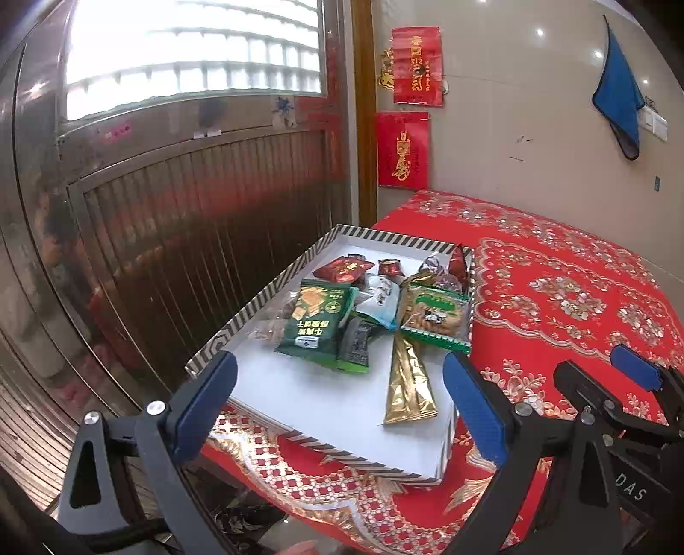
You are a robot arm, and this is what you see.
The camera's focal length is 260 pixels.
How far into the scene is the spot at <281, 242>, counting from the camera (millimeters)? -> approximately 626 mm
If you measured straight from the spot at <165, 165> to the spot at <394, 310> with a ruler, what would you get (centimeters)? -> approximately 39.8 cm
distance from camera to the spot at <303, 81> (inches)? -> approximately 20.0 in
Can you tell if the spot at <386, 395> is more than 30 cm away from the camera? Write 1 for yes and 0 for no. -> 0
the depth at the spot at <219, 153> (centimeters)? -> approximately 39.9 cm
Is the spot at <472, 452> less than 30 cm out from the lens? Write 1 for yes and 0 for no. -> 1
